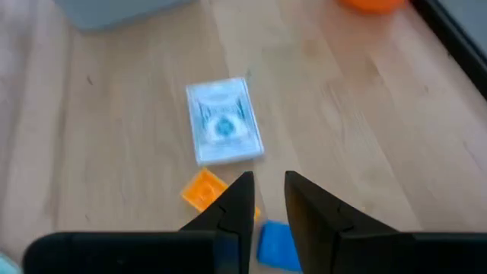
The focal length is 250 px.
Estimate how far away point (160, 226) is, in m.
0.22
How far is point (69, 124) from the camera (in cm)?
26.6
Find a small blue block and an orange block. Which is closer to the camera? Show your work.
Small blue block: pixel (276, 251), depth ~ 18.9 cm
Orange block: pixel (205, 189), depth ~ 21.8 cm
Comparison: 18.9 < 21.8
Closer: small blue block
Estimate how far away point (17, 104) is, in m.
0.27
